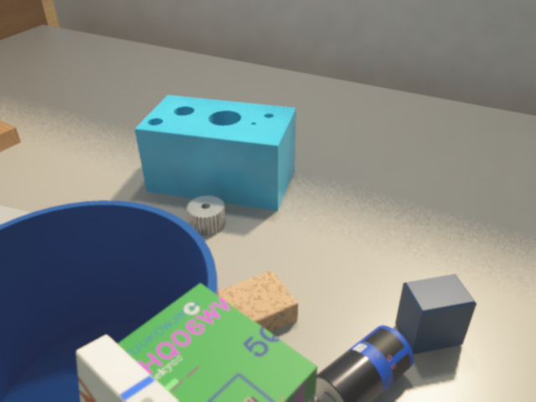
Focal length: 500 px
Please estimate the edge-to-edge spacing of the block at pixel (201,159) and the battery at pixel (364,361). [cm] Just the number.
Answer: 17.3
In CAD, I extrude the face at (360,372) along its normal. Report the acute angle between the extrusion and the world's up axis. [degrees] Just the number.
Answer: 19
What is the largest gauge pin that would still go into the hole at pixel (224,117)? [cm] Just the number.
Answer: 3.2
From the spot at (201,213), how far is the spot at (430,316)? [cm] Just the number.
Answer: 21.8
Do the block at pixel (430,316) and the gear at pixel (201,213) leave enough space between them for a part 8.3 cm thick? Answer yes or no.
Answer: Yes
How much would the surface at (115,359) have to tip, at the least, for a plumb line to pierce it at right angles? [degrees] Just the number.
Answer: 11
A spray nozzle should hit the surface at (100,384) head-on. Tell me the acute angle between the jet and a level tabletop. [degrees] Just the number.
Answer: 12
